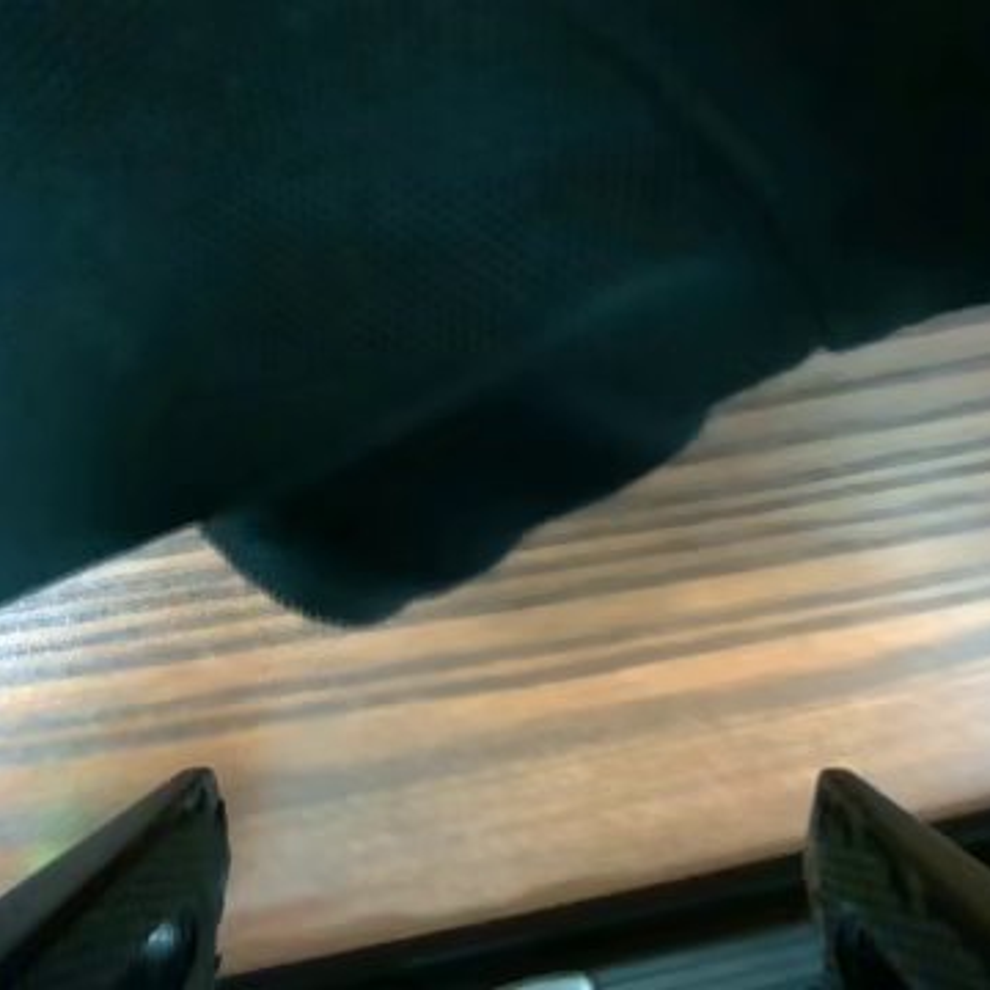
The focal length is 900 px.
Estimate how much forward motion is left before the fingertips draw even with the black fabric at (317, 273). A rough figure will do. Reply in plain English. Counting only the direction the gripper points, the black fabric is ahead of the jaw tips by 2 centimetres.
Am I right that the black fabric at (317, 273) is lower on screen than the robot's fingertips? No.
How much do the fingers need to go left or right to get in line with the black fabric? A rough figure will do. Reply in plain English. The lateral move that lines the hand up with the black fabric is 2 centimetres left.
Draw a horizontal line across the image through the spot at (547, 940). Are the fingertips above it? Yes.
